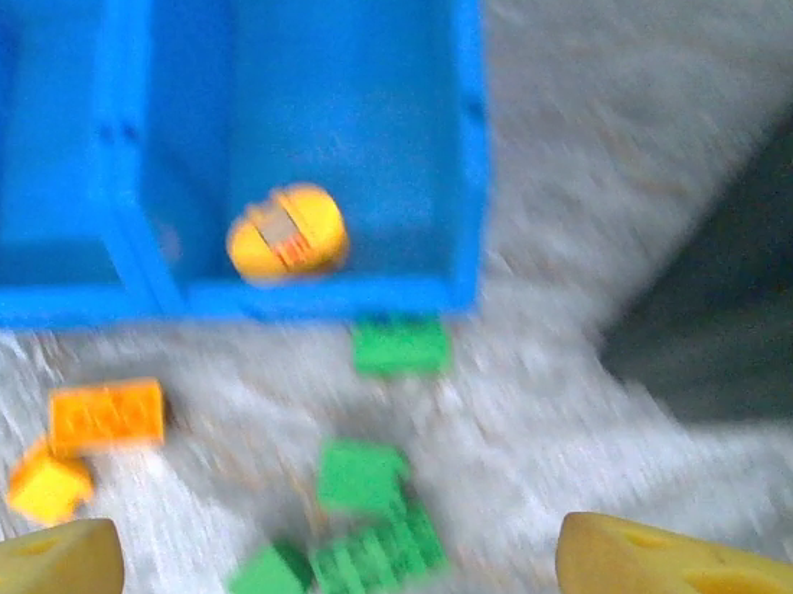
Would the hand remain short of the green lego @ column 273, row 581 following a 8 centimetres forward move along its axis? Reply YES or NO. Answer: YES
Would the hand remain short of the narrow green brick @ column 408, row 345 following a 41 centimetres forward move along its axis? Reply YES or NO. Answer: NO
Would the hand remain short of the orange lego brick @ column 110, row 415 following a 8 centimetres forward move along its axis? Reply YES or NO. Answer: YES
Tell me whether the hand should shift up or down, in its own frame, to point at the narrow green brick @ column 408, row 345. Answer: down
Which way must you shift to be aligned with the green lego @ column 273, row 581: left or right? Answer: left
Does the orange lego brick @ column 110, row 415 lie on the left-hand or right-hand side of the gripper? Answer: left
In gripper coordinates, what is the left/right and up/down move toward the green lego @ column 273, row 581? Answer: left: 3.0 centimetres, then down: 15.3 centimetres
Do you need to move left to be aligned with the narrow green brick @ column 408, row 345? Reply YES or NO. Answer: NO
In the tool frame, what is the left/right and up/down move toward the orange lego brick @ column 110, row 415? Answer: left: 12.3 centimetres, then down: 10.1 centimetres
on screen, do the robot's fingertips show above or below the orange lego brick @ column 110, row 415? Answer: below
